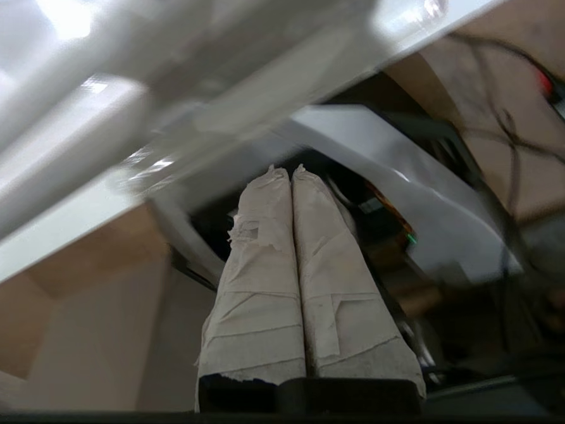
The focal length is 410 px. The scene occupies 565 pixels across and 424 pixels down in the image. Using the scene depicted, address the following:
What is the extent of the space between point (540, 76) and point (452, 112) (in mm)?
153

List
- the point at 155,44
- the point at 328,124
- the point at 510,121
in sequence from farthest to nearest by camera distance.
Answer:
the point at 510,121 > the point at 328,124 > the point at 155,44

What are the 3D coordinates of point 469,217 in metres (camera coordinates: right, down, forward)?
(0.297, 0.008, 0.670)

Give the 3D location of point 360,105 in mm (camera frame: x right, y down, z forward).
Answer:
(102, -142, 544)

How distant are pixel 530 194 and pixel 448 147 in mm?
496

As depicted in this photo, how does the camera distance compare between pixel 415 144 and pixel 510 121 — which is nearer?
pixel 415 144

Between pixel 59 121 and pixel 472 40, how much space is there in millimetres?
670

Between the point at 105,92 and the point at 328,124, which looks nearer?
the point at 105,92

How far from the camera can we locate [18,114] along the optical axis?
0.326 meters

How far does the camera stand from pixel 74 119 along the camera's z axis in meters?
0.325

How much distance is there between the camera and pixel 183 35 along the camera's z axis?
0.272 m

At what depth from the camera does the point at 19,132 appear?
342 mm

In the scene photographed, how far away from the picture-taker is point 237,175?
1.989 feet

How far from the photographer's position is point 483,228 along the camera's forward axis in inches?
27.15

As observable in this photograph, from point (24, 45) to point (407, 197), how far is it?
1.742 feet

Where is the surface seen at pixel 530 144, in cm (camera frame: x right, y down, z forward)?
(51.6, -14.1, 87.7)

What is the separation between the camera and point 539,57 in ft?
2.393

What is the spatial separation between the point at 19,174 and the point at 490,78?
77.3cm

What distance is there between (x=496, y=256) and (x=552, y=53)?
1.194 feet

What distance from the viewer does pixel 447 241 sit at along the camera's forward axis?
0.717 m

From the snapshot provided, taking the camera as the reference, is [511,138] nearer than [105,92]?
No

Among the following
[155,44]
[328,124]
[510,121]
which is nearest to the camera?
[155,44]

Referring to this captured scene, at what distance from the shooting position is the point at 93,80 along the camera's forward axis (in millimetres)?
301
